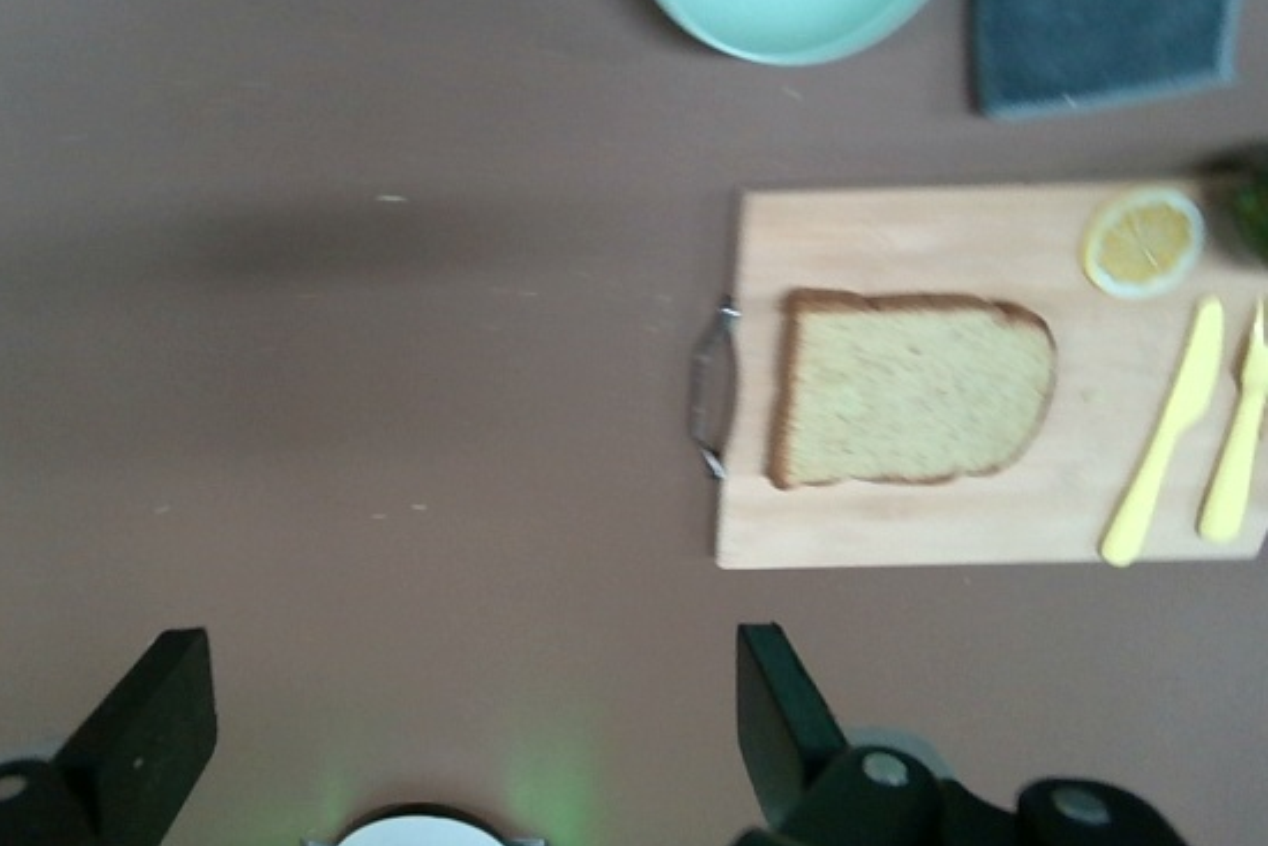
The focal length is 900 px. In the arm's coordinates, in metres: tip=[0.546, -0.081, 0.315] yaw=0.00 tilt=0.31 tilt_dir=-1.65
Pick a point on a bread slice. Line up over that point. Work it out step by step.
Bread slice: at (927, 386)
Where the gripper would land: (522, 176)
Error right in the image ≈ 0.219 m
Error up in the image ≈ -0.113 m
Image right, in the arm's axes = (cos(yaw), sin(yaw)) = (cos(0.00), sin(0.00)) = (1.000, 0.000)
Image up, in the arm's axes = (-sin(yaw), cos(yaw)) = (0.000, 1.000)
Move = error right * image right + error up * image up = 0.219 * (1.000, 0.000) + (-0.113) * (0.000, 1.000) = (0.219, -0.113) m
Goal = tip + move = (0.546, -0.081) + (0.219, -0.113) = (0.765, -0.194) m
Distance to move = sqrt(0.219^2 + (-0.113)^2) = 0.246 m
Lined up to begin with (within 0.02 m)? 0.246 >= 0.02, so no
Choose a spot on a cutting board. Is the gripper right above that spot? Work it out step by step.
Cutting board: at (999, 243)
Where the gripper would land: (522, 176)
Error right in the image ≈ 0.246 m
Error up in the image ≈ -0.035 m
Image right, in the arm's axes = (cos(yaw), sin(yaw)) = (cos(0.00), sin(0.00)) = (1.000, 0.000)
Image up, in the arm's axes = (-sin(yaw), cos(yaw)) = (0.000, 1.000)
Move = error right * image right + error up * image up = 0.246 * (1.000, 0.000) + (-0.035) * (0.000, 1.000) = (0.246, -0.035) m
Goal = tip + move = (0.546, -0.081) + (0.246, -0.035) = (0.792, -0.116) m
Distance to move = sqrt(0.246^2 + (-0.035)^2) = 0.248 m
Lined up (within 0.02 m)? 0.248 >= 0.02, so no
